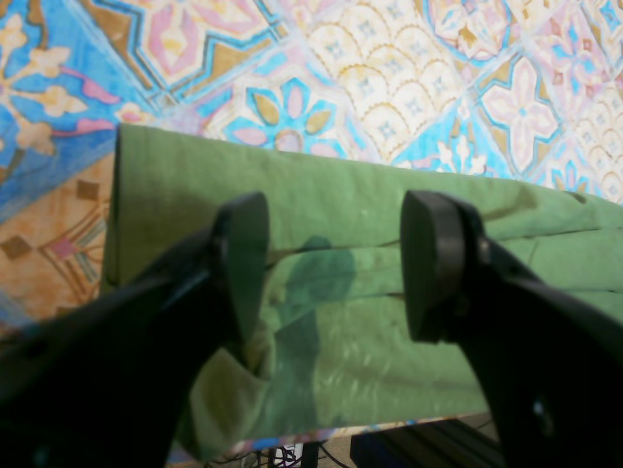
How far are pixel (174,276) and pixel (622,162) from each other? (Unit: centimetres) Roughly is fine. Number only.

40

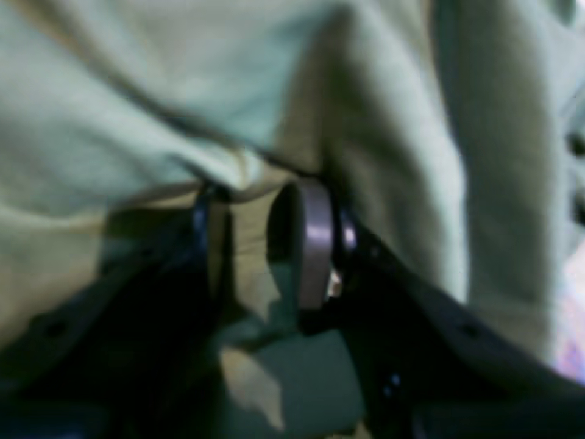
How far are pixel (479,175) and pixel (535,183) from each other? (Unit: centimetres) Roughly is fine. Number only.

2

